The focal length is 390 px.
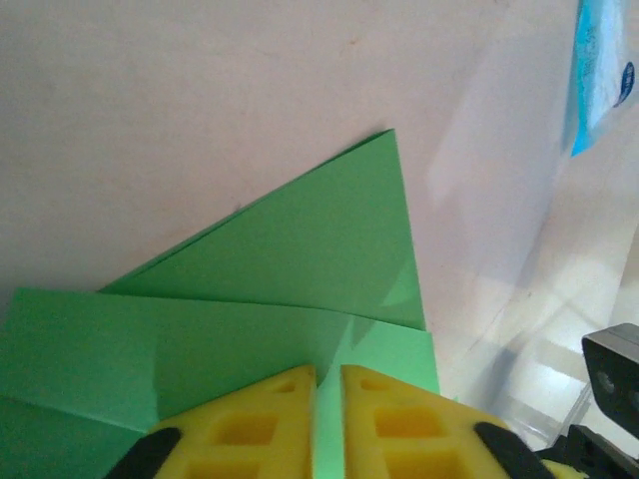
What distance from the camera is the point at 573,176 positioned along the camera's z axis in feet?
0.737

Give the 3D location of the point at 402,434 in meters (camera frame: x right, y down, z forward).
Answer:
(0.015, 0.036, 0.073)

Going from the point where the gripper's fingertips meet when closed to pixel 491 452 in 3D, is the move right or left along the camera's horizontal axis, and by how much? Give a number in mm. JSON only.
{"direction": "right", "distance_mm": 23}

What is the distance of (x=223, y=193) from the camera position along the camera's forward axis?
6.7 cm

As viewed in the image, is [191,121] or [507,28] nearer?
[191,121]

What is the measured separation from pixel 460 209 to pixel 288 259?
0.077 metres

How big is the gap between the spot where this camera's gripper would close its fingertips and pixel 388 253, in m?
0.037

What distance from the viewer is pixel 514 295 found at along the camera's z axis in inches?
7.82

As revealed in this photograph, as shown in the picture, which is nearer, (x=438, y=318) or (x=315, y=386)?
(x=315, y=386)

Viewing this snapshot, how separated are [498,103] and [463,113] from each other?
24 millimetres

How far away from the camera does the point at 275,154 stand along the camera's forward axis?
73mm

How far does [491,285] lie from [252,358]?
0.421 feet

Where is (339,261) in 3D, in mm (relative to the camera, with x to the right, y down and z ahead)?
(5, 5, 91)

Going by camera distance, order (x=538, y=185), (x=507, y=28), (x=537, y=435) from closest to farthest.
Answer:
(x=507, y=28) → (x=538, y=185) → (x=537, y=435)

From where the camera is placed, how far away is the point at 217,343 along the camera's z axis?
71 mm

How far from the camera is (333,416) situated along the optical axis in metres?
0.096

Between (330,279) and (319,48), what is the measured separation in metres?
0.048

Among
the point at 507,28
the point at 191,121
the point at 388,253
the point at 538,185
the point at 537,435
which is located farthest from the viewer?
the point at 537,435

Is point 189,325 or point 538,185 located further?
point 538,185

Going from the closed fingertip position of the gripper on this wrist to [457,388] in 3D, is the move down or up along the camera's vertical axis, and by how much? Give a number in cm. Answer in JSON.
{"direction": "down", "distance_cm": 3.1}

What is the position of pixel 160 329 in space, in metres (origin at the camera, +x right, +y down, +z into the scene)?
(-0.026, 0.015, 0.063)

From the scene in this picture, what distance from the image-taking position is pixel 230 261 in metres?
0.070

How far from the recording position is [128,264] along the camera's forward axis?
0.191 ft

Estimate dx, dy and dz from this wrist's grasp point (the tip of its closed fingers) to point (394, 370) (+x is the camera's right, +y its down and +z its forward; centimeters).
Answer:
(2.1, 0.4, 2.3)

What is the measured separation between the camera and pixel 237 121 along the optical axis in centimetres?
6.5

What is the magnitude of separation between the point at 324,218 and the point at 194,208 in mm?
29

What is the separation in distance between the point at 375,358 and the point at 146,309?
0.069 m
